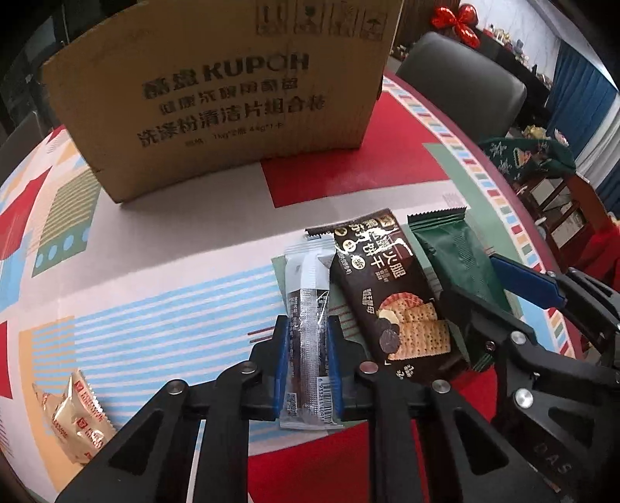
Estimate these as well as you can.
(1) What is the depth value of the point at (234, 64)?
Solution: 9.7 cm
(2) how far away is the point at (496, 350) from the point at (144, 218)
Solution: 23.1 cm
(3) Is the point at (236, 402) farther from the camera than the point at (165, 134), or is it the other way around?
Solution: the point at (165, 134)
(4) Could you work out the distance between the point at (173, 269) and the point at (234, 64)?
Solution: 13.4 cm
(5) What's the 3D distance the point at (328, 377) to the point at (236, 402)?
Solution: 4.9 cm
(6) In this image, which is closer: the point at (496, 350) or the point at (173, 269)?
Solution: the point at (496, 350)
(7) Estimate how far from the lens the point at (328, 377) is.
Solution: 9.8 cm
